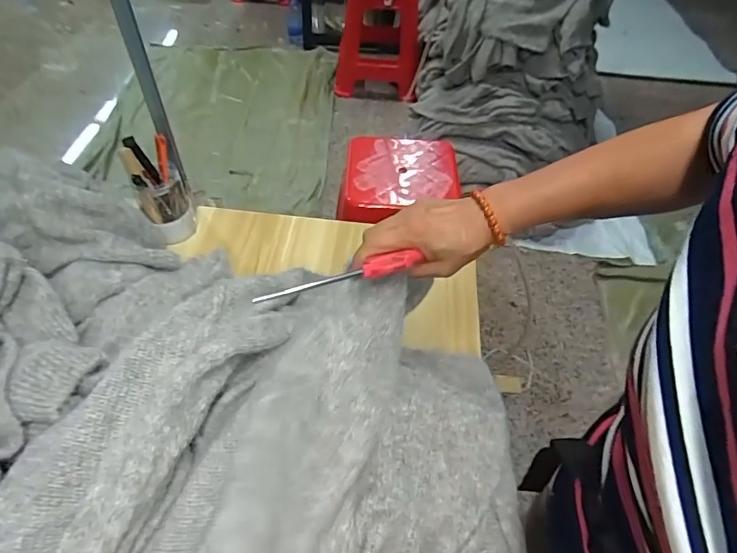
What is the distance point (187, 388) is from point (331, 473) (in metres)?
0.17

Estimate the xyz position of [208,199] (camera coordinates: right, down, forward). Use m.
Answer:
(-0.610, -0.293, 1.731)

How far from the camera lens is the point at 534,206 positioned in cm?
44.0

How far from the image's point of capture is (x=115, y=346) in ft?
1.79

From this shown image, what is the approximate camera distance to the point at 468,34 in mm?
1761

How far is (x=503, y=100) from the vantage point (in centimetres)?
170.9

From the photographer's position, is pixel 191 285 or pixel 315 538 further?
pixel 191 285

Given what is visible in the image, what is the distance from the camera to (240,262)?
738 millimetres

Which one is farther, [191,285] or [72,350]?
[191,285]

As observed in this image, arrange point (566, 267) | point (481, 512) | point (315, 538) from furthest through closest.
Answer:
1. point (566, 267)
2. point (481, 512)
3. point (315, 538)

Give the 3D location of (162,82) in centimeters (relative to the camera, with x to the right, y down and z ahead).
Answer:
(-107.1, -100.4, 235.4)

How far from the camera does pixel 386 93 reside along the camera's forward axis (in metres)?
2.35

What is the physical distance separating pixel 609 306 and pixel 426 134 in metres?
0.91

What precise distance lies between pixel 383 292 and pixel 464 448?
0.20 metres

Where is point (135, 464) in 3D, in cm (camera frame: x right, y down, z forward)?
(-21.5, 17.3, 41.6)

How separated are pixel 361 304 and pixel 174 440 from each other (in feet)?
0.74

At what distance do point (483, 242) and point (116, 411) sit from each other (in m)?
0.40

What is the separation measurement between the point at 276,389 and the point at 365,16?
2.24 metres

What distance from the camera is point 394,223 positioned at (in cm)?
45.7

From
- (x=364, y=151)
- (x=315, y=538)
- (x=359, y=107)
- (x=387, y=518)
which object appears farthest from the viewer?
(x=359, y=107)

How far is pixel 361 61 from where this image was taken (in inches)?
87.55

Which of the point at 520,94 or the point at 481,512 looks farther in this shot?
the point at 520,94

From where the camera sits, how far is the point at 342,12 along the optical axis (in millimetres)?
2558
